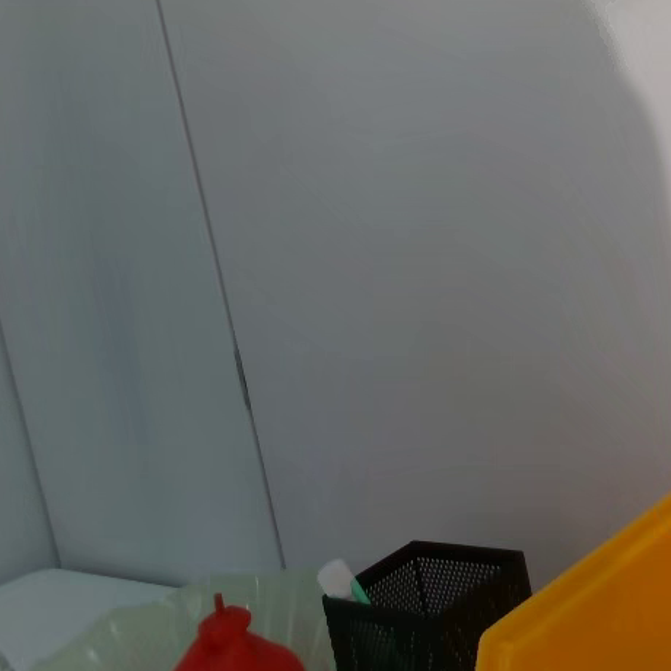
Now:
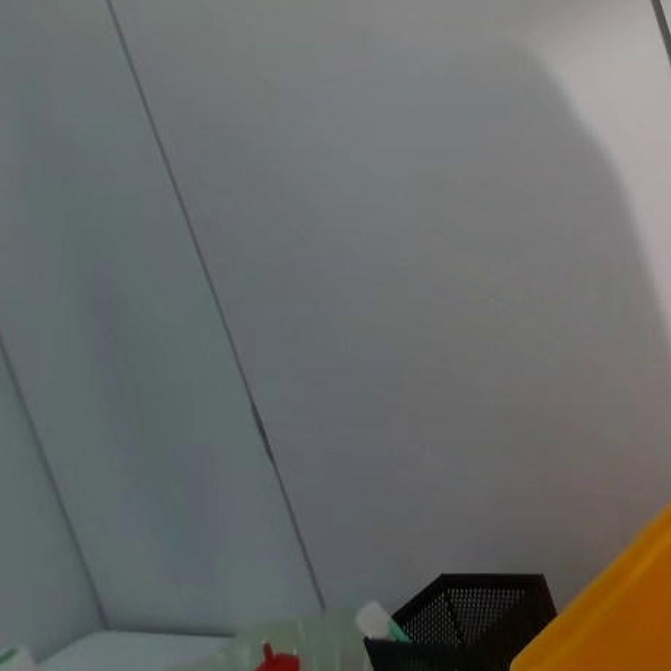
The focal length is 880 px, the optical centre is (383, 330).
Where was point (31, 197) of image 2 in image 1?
[30, 106]
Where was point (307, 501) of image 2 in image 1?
[279, 454]
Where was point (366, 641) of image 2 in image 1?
[325, 599]
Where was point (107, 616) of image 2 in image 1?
[60, 555]
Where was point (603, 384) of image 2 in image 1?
[609, 361]
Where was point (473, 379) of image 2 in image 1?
[471, 343]
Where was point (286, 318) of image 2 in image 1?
[281, 259]
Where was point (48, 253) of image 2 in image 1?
[42, 167]
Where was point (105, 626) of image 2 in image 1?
[57, 564]
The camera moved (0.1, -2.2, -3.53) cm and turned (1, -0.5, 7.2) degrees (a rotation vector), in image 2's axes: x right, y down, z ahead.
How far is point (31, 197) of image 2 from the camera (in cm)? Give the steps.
Same point in image 1: (30, 106)
Lens distortion: small
With the camera's turn undone = (30, 106) rotated by (-1, 0.5, -7.2) degrees = (16, 168)
Parallax in y = 168 − 197 = -29 px
Pixels from centre = 168 − 330 = -162 px
Depth = (focal length × move down − pixels from centre × move ahead) ÷ parallax = (880 × (-2.2) − (-162) × (-3.53)) ÷ (-29) = (-1936 − 571.86) ÷ (-29) = -2507.86 ÷ (-29) = 86.5 cm
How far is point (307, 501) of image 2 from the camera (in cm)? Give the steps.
Same point in image 1: (279, 454)
Lens distortion: small
With the camera's turn undone = (279, 454) rotated by (-1, 0.5, -7.2) degrees = (304, 481)
Parallax in y = 481 − 501 = -20 px
Pixels from centre = 481 − 330 = 151 px
Depth = (focal length × move down − pixels from centre × move ahead) ÷ parallax = (880 × (-2.2) − 151 × (-3.53)) ÷ (-20) = (-1936 − (-533.03)) ÷ (-20) = -1402.97 ÷ (-20) = 70.1 cm
